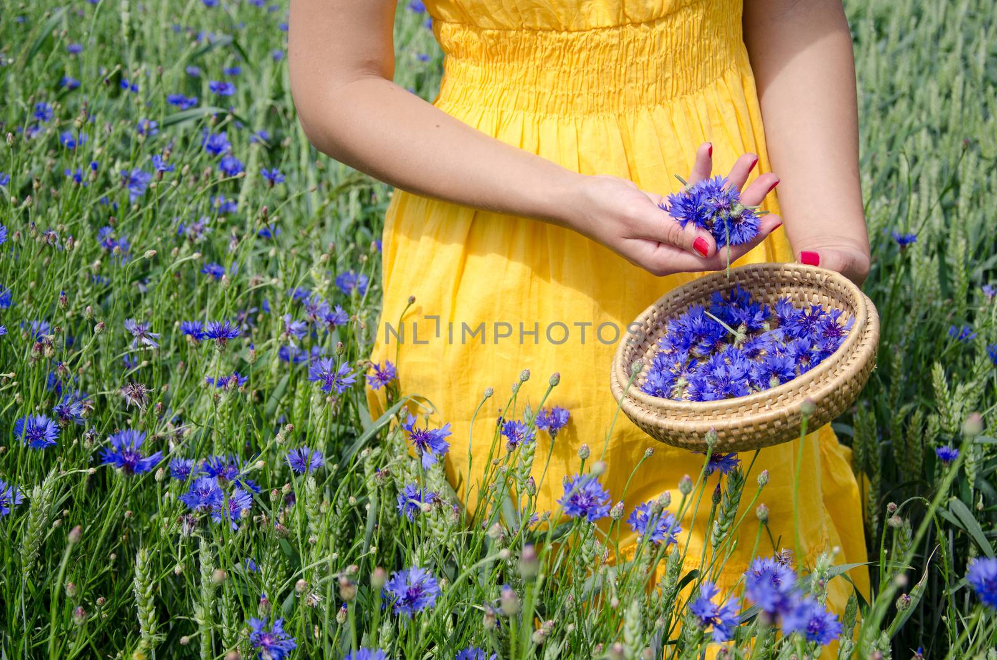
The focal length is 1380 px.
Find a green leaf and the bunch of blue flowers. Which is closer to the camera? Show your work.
Green leaf: pixel (373, 429), depth ≈ 133.5 cm
Bunch of blue flowers: pixel (741, 347), depth ≈ 119.0 cm
Compare the depths: 119.0 < 133.5
Closer: bunch of blue flowers
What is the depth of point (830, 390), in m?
1.034
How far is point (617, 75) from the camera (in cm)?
124.0
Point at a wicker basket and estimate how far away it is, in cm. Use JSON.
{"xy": [764, 405], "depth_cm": 104.1}
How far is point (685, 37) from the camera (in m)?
1.247
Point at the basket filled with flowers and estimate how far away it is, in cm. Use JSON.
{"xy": [744, 344], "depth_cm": 120.0}
